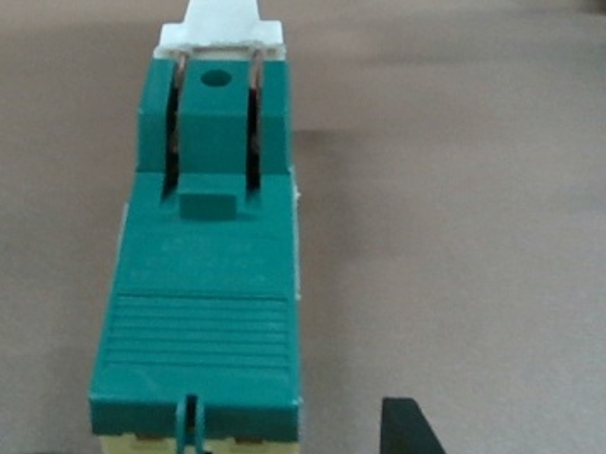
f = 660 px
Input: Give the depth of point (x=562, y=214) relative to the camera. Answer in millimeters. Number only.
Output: 221
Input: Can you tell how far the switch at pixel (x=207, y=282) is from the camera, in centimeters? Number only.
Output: 15.1
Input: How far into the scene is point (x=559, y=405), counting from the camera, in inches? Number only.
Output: 6.8
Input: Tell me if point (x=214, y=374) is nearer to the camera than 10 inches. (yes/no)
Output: yes
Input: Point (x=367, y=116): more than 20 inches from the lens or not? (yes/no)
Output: no
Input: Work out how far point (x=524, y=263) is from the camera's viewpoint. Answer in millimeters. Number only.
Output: 205
